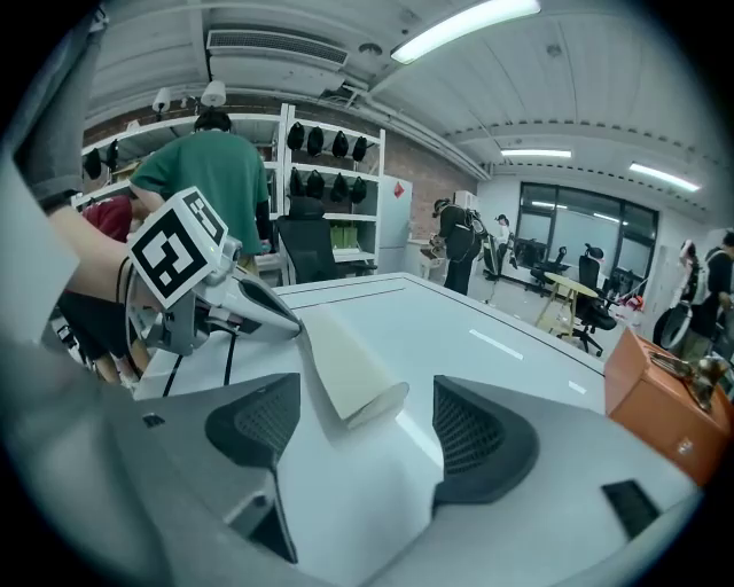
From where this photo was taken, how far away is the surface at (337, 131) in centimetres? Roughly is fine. 125 centimetres
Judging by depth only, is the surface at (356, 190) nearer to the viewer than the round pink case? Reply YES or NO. No round pink case in this image
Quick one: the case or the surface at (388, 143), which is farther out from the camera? The surface at (388, 143)
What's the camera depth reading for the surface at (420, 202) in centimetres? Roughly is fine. 295 centimetres
